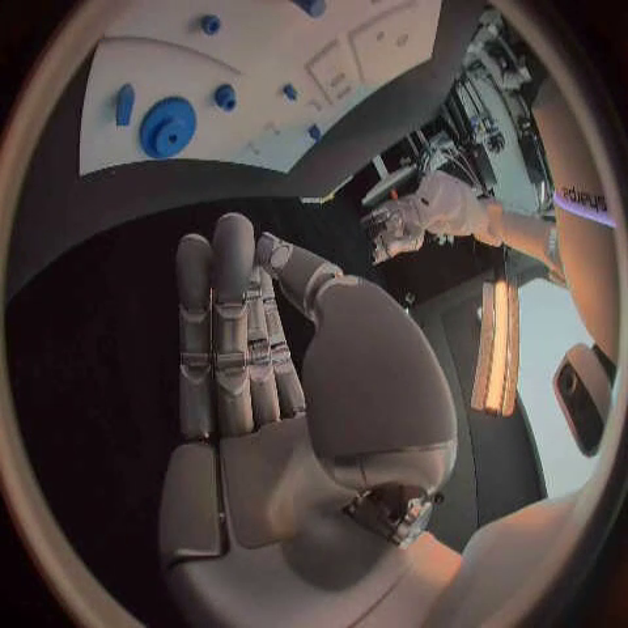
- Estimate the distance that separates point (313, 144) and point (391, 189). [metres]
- 1.611 metres.
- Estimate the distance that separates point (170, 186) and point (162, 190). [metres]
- 0.013 metres.
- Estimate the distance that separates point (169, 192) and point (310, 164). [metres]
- 0.350 metres.
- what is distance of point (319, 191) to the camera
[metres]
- 0.662 metres.
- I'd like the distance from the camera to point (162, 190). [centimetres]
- 17.8 centimetres.
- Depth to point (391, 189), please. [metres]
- 1.502 metres.
